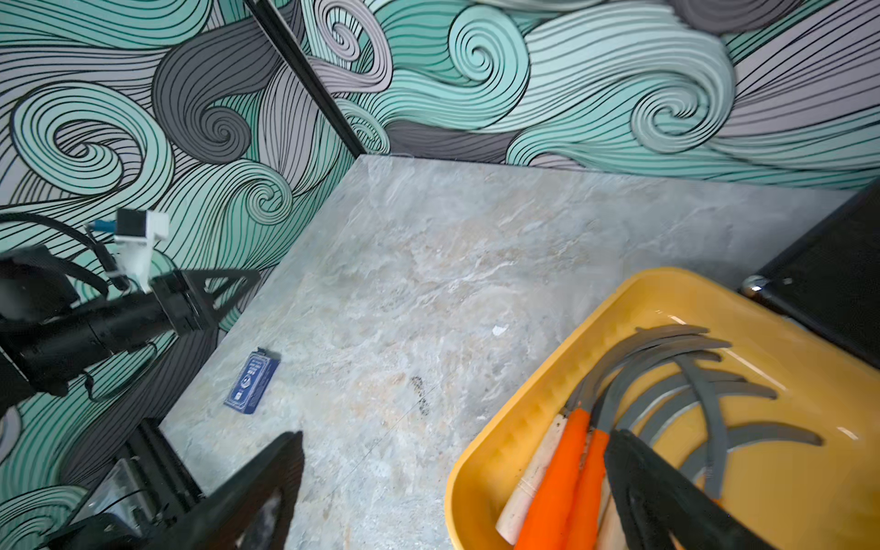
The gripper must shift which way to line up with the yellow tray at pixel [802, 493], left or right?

right

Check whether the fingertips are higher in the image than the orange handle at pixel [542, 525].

yes

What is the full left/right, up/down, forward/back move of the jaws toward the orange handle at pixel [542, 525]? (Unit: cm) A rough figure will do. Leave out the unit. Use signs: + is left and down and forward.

-9, 25, 10

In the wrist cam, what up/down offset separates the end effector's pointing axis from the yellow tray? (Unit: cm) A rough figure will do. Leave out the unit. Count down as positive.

20

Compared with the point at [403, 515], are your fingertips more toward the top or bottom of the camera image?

top

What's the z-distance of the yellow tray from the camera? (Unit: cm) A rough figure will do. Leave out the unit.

28

